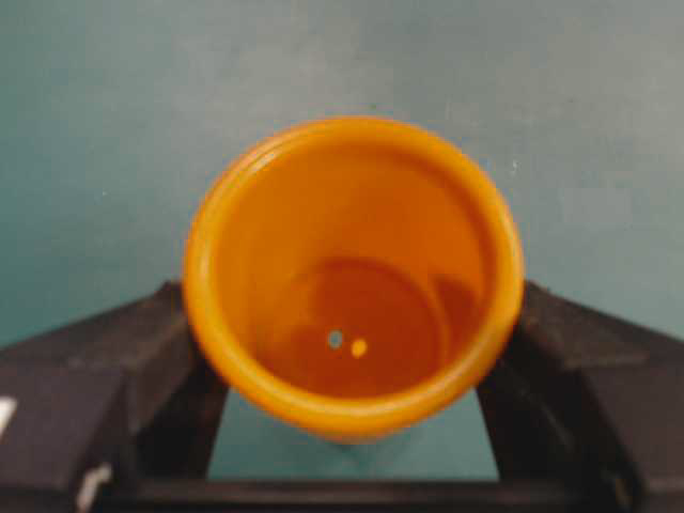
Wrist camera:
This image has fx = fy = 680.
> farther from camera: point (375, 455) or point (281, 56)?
point (281, 56)
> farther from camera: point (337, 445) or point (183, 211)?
point (183, 211)
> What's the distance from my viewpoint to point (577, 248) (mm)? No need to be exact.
278 mm
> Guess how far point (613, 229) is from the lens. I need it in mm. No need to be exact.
281 mm
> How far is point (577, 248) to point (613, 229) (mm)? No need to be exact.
19 mm
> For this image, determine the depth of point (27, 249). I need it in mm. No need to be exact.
278 mm
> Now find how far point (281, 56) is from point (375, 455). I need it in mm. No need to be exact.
184 mm
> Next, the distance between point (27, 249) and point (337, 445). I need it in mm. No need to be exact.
149 mm
